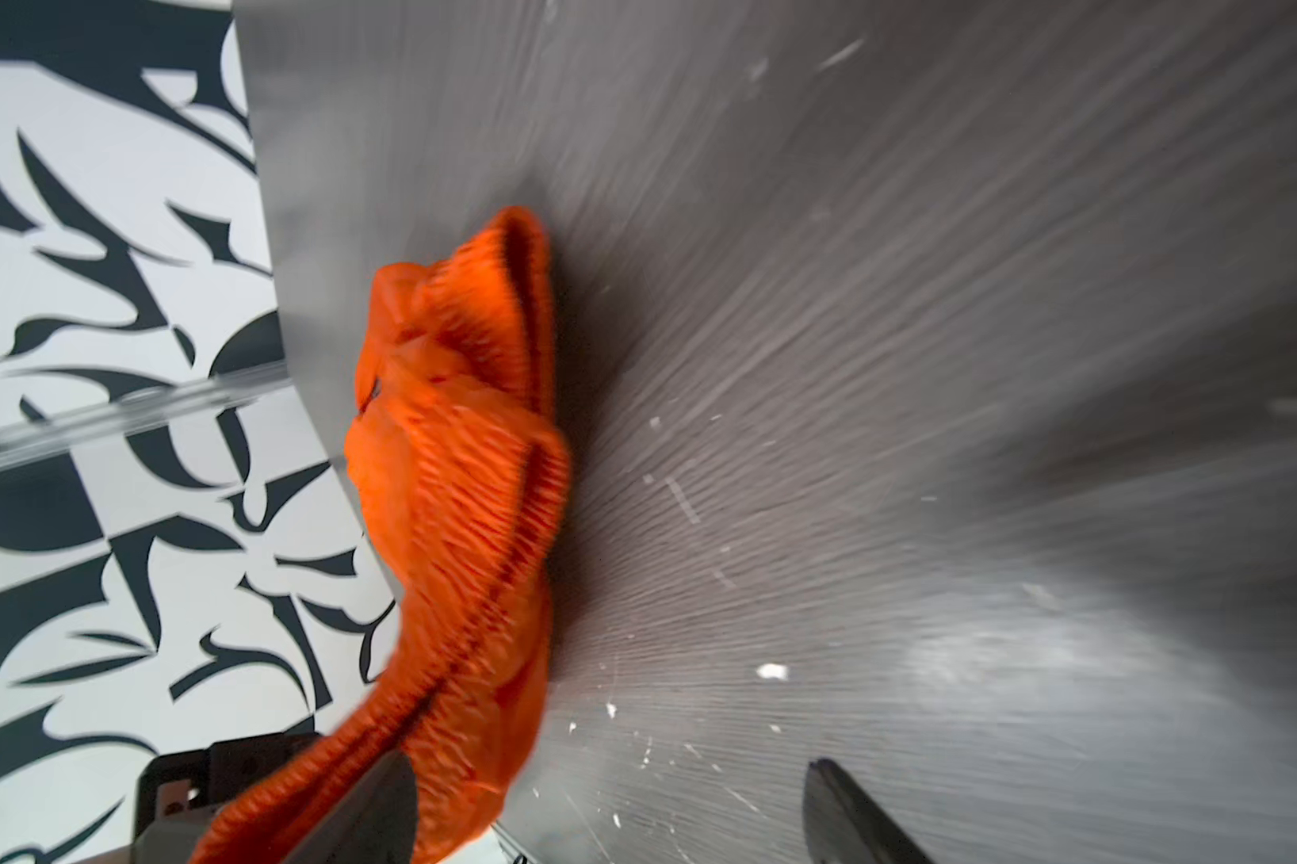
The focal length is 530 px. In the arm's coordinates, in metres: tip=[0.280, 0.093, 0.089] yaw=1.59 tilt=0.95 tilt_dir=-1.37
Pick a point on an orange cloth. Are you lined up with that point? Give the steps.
Orange cloth: at (454, 444)
Spot straight below the gripper: (848, 587)
Error right in the picture ~ -0.099 m
Error up in the picture ~ 0.011 m
Picture right, in the arm's axes = (cos(yaw), sin(yaw)) = (cos(1.59), sin(1.59)) = (-0.019, 1.000)
Picture up, in the arm's axes = (-sin(yaw), cos(yaw)) = (-1.000, -0.019)
Move = error right * picture right + error up * picture up = -0.099 * (-0.019, 1.000) + 0.011 * (-1.000, -0.019) = (-0.009, -0.099) m
Target = tip + move = (0.280, 0.093) + (-0.009, -0.099) = (0.271, -0.006) m
Distance to move = sqrt((-0.009)**2 + (-0.099)**2) = 0.099 m
Lined up (within 0.02 m)? 0.099 >= 0.02, so no
